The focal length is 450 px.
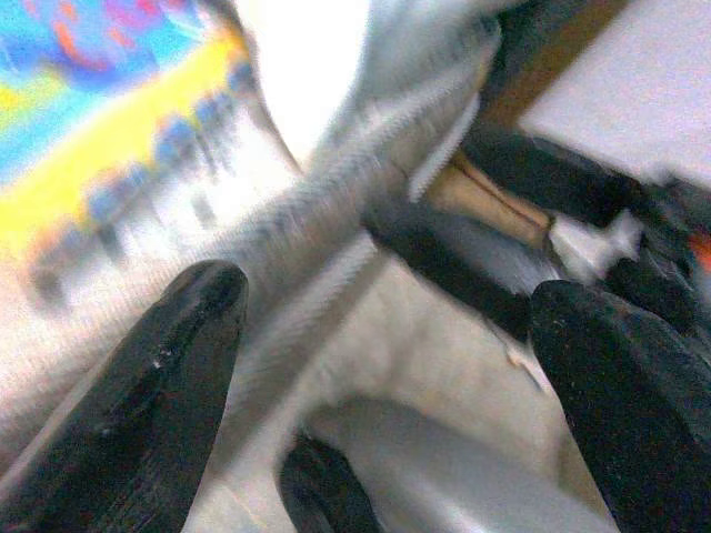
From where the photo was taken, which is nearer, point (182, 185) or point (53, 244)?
point (53, 244)

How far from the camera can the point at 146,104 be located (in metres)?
0.167

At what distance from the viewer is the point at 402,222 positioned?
0.414ft

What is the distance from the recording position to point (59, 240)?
0.429 ft

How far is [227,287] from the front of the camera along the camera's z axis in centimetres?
8.9

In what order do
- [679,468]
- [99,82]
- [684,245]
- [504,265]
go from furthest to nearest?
1. [99,82]
2. [684,245]
3. [504,265]
4. [679,468]

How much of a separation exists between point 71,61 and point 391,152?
15.3 centimetres

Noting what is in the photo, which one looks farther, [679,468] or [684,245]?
[684,245]

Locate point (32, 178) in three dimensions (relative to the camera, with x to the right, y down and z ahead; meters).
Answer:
(-0.096, -0.026, 0.134)

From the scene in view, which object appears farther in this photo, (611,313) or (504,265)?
(504,265)

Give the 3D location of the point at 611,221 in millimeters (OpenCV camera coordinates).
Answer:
(101, -18, 177)

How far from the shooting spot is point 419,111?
274 mm

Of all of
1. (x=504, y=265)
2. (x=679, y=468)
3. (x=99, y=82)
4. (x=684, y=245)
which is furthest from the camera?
(x=99, y=82)

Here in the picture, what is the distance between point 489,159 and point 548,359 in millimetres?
110

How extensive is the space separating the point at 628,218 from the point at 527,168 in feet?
0.139

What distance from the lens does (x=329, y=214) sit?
0.696 feet

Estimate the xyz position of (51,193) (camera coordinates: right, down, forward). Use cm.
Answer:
(-9.1, -2.2, 13.5)

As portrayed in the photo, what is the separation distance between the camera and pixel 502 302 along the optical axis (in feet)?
0.380

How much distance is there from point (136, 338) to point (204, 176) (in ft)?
0.364

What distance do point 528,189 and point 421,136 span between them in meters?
0.123

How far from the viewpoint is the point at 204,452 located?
3.21 inches

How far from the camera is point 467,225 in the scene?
0.398 ft

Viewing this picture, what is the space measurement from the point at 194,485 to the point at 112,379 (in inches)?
1.09
